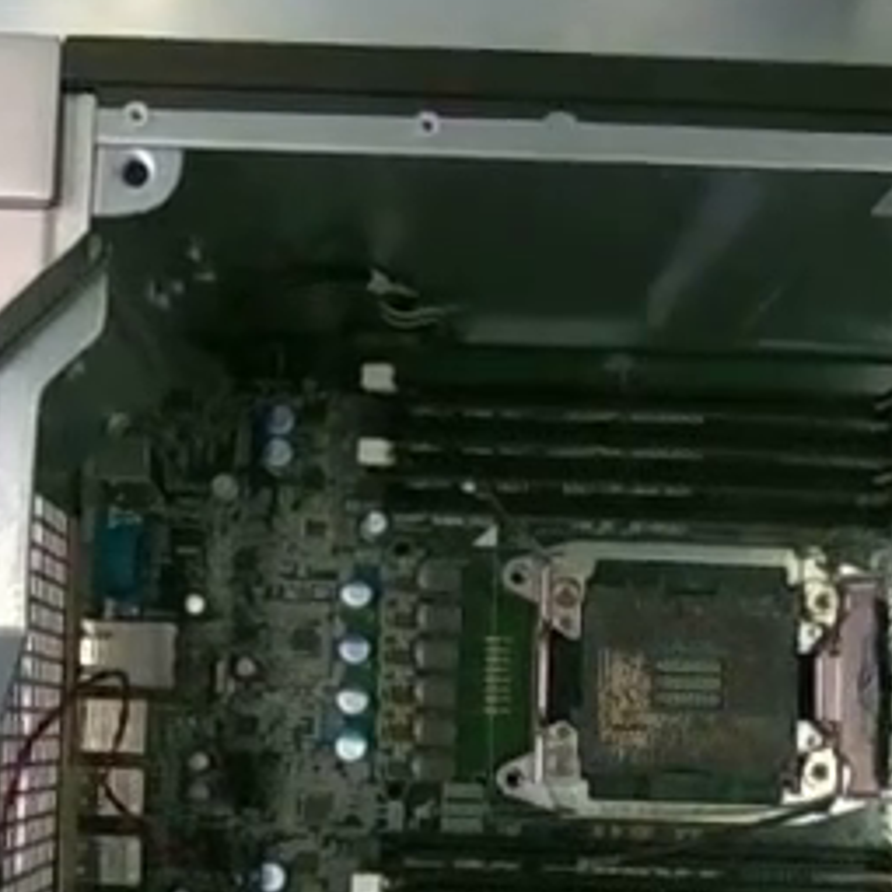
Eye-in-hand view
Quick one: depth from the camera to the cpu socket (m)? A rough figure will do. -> 0.38 meters
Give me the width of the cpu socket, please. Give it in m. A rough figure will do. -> 0.10 meters
